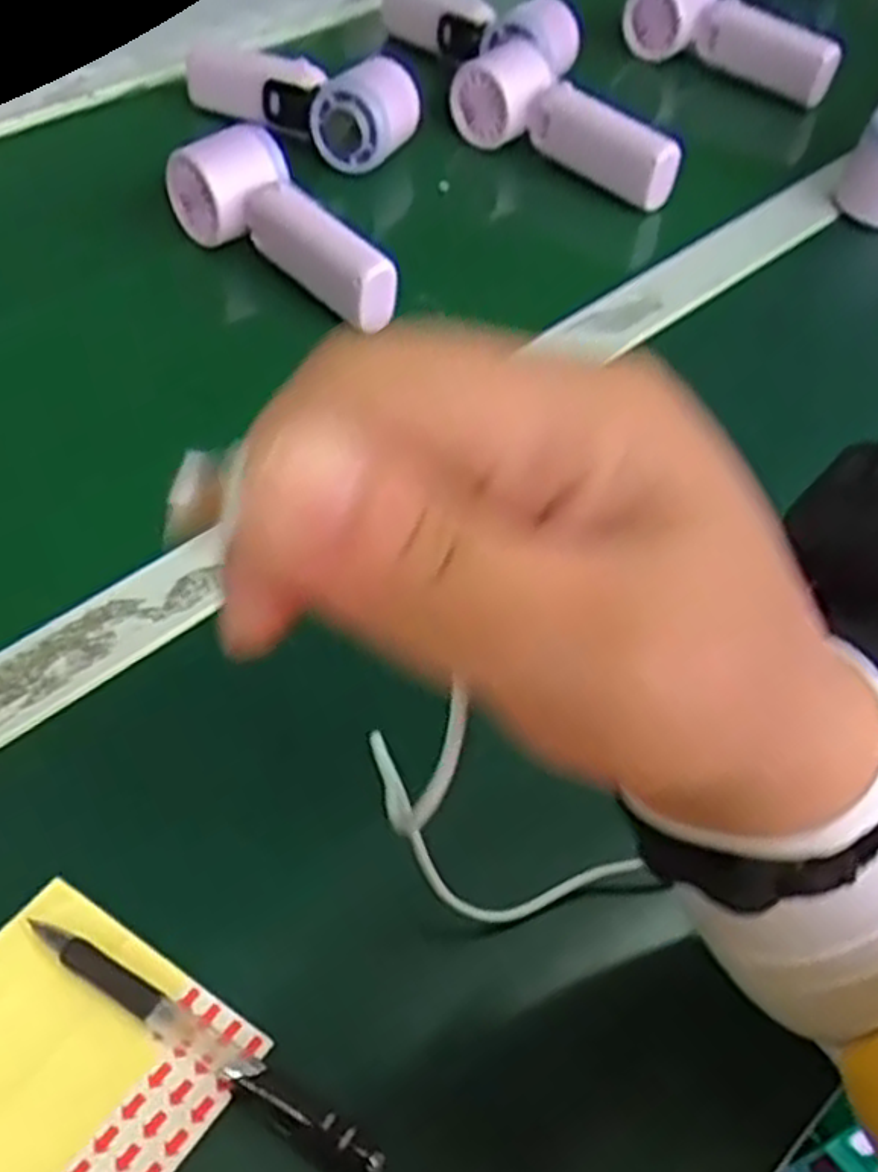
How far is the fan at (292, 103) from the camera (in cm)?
71.4
